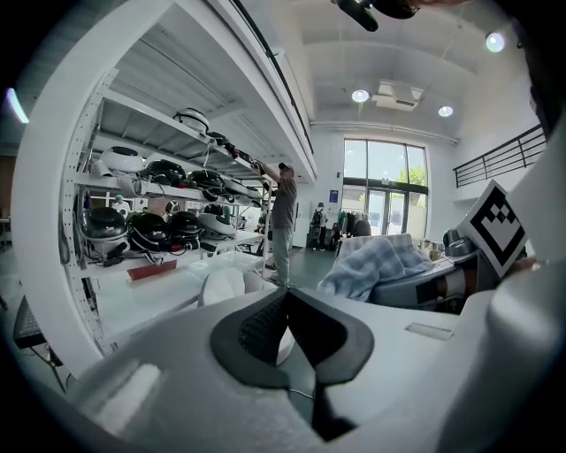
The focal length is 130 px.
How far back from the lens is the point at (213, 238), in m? 1.20 meters
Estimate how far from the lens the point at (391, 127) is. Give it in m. 3.28 meters
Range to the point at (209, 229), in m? 1.18 meters
